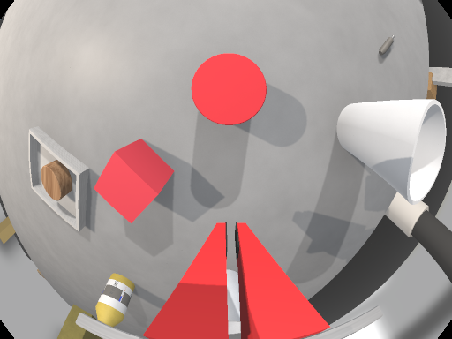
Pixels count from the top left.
**Tell me the along-axis distance from the gripper's tips to the cylinder at (x=56, y=179). No need to be exact.**
4 cm

**Please estimate the fingertips' distance from the cylinder at (x=229, y=89). No need to be exact.**
8 cm

**right of the claw: the tray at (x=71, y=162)? True or false?**
false

**Horizontal and vertical move so the jaws point at the cylinder at (x=56, y=179)? No need to be exact.**
left by 20 cm and up by 1 cm

**Determine whether the gripper is lined up with the cube to a tolerance of 3 cm. True or false?**
false

**What's the approach distance from the fingertips to the tray? No need to be exact.**
6 cm

**How far laterally do the gripper fingers have to travel to be aligned with the cup at (x=395, y=142)? No need to be exact.**
right by 10 cm

**vertical gripper-frame offset to the spot at (x=331, y=139)? No need to be exact.**
up by 4 cm

